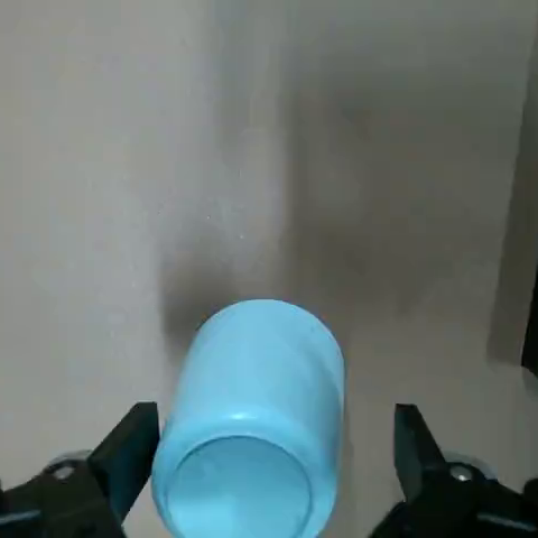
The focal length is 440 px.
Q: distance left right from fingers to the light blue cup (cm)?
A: Left by 0.6 cm.
